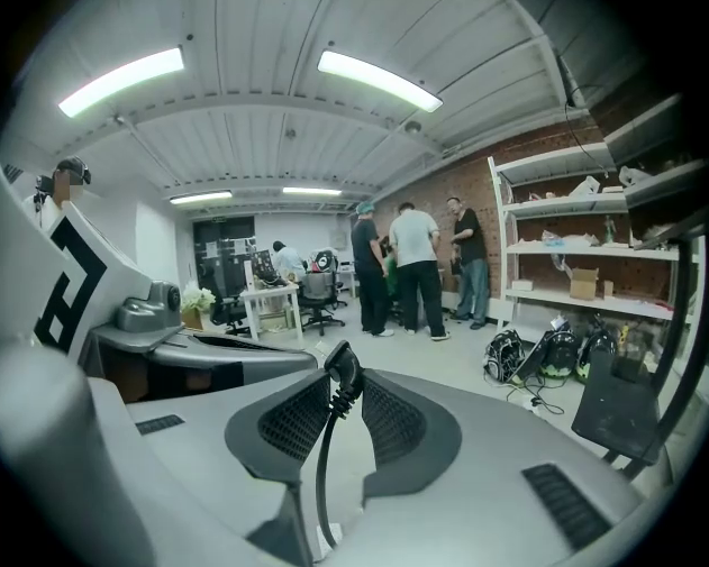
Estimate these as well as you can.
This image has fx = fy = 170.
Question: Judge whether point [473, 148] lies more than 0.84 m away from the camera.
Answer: yes

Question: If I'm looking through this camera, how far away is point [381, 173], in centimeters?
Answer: 342.6 cm

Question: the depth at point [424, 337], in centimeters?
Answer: 200.8 cm

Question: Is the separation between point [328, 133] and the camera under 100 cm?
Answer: no

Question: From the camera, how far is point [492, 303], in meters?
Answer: 2.095 m

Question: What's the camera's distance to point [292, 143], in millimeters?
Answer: 2128 mm

